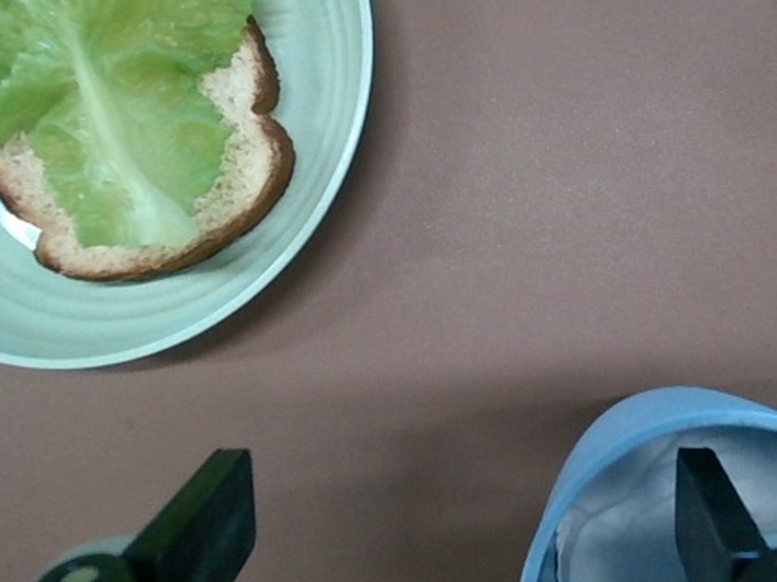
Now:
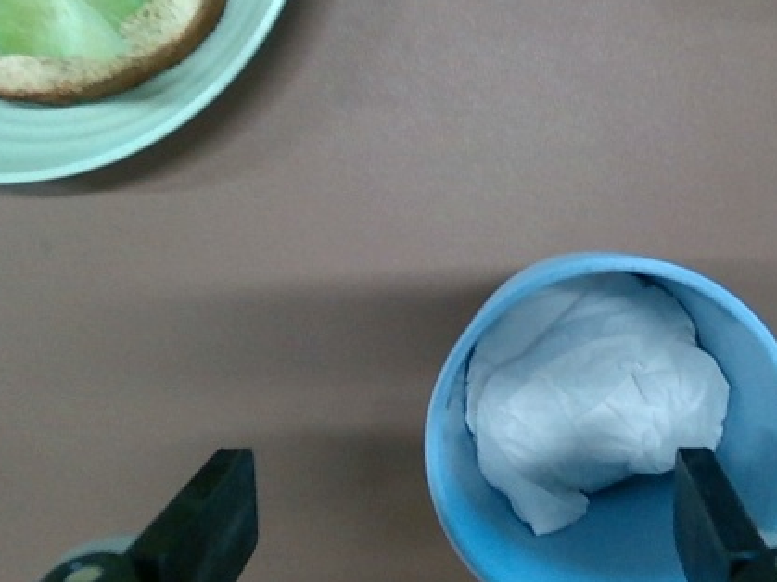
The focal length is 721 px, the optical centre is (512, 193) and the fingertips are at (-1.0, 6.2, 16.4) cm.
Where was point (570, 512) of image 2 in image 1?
out of view
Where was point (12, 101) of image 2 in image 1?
[97, 281]
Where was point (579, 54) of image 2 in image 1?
[649, 185]
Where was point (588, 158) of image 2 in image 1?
[670, 292]
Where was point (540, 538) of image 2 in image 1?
out of view
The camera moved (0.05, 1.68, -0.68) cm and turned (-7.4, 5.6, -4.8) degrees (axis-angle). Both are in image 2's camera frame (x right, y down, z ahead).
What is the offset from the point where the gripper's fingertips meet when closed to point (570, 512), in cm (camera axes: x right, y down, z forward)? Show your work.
Same point in image 1: out of view, so can't triangulate
Depth ~ 17.6 cm
Right of the camera = (x - centre x) * depth / focal length = (570 - 512) * 17.6 / 721 = 1.4 cm
Down from the camera = (y - centre y) * depth / focal length = (512 - 193) * 17.6 / 721 = 7.8 cm
Offset = (right, down, depth) - fingertips = (1.4, 7.8, 17.6) - (-1.0, 6.2, 16.4) = (2.4, 1.6, 1.2) cm
Between the fingers? maybe
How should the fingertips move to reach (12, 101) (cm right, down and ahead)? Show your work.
Same point in image 1: (97, 281)
Lens distortion: small
With the camera's turn undone = (97, 281) rotated by (7.4, -5.6, 4.8) degrees = (-3, 150)
Disparity in y = 150 - 101 = 49 px
Pixels from centre = 150 - 193 = -43 px
Depth = (focal length * move down - pixels from centre * move ahead) / disparity = (721 * 1.68 - (-43) * (-0.68)) / 49 = (1211.28 - 29.24) / 49 = 1182.04 / 49 = 24.1 cm
Right of the camera ~ -16.9 cm
Down from the camera ~ -3.1 cm
Offset = (right, down, depth) - fingertips = (-16.9, -3.1, 24.1) - (-1.0, 6.2, 16.4) = (-15.9, -9.3, 7.7) cm
Between the fingers? no
